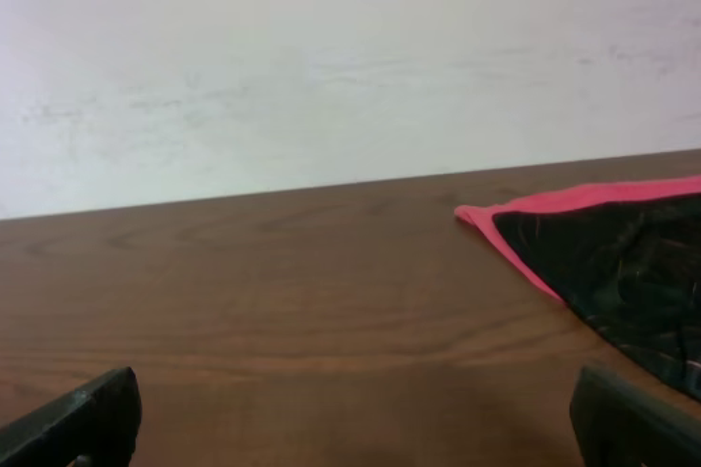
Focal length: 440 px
Operator: Do you need to move left to be aligned with the garment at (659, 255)?
Robot: no
Operator: How far forward of the tool tip is the garment, along the tool axis?
Robot: 27.6 cm
